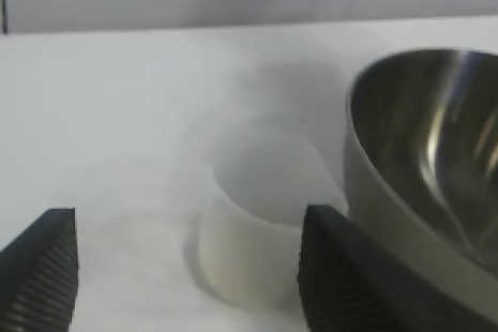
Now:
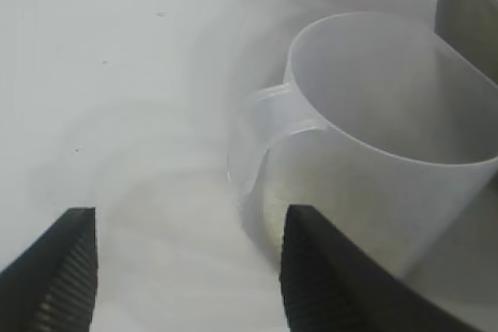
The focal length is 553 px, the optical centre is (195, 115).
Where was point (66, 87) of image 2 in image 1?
[91, 142]
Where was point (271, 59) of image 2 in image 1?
[242, 145]
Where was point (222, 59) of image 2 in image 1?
[206, 139]
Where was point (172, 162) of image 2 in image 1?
[148, 205]
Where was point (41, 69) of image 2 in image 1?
[77, 126]
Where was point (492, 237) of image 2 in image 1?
hidden
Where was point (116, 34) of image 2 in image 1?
[135, 109]
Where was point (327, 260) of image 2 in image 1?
on the gripper
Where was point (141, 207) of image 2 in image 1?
[119, 230]
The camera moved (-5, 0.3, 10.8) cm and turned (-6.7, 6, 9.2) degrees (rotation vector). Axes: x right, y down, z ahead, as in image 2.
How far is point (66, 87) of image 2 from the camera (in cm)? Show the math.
Same point in image 1: (91, 142)
Lens distortion: small
With the camera's turn undone = (91, 142) rotated by (6.7, -6, -9.2) degrees = (30, 99)
Shift in x = 30 - 66 = -36 px
Pixels from centre = 30 - 195 = -165 px
Depth = (focal length × move right - pixels from centre × move ahead) / shift = (553 × (-5) - (-165) × 10.8) / (-36) = (-2765 - (-1782)) / (-36) = -983 / (-36) = 27.3 cm
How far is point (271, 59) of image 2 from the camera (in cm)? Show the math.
Same point in image 1: (242, 145)
Lens distortion: small
With the camera's turn undone = (242, 145) rotated by (6.7, -6, -9.2) degrees = (183, 77)
Shift in x = 183 - 271 = -88 px
Pixels from centre = 183 - 195 = -12 px
Depth = (focal length × move right - pixels from centre × move ahead) / shift = (553 × (-5) - (-12) × 10.8) / (-88) = (-2765 - (-129.6)) / (-88) = -2635.4 / (-88) = 29.9 cm
